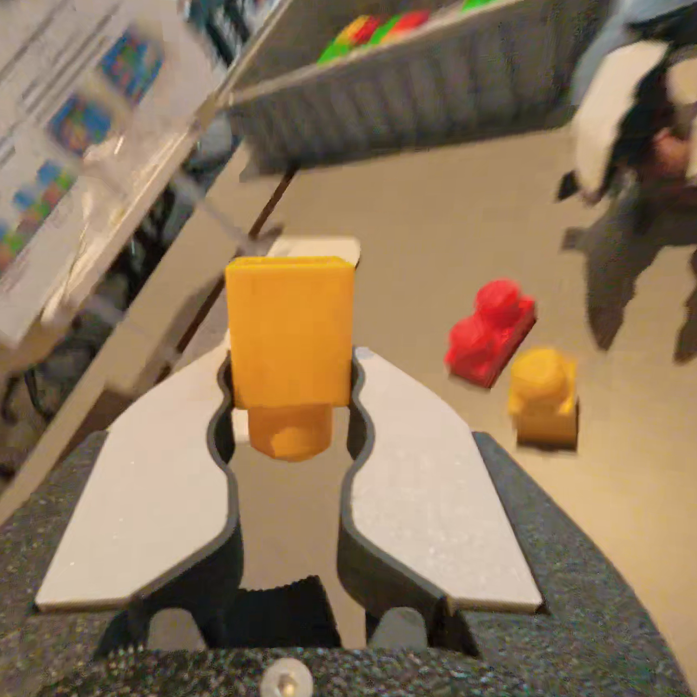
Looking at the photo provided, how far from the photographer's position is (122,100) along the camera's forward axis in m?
0.349

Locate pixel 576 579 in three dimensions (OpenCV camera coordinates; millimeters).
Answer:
(34, 36, 69)

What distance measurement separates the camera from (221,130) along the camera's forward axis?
261.0 cm

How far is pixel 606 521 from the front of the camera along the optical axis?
9.52 inches

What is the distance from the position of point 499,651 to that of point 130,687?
44mm

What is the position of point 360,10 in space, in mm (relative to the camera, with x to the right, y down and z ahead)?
(6, -470, 678)

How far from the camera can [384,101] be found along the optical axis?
1.618 ft

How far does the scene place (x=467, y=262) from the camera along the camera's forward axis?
15.19 inches

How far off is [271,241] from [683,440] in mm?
422

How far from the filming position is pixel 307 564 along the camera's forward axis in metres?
0.288

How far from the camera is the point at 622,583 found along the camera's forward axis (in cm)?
7.1

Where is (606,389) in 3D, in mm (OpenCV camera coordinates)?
(149, 28, 282)

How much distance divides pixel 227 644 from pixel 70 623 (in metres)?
0.023

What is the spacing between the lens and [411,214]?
0.449 meters

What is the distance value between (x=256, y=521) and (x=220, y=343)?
0.678 ft

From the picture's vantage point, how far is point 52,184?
322 millimetres
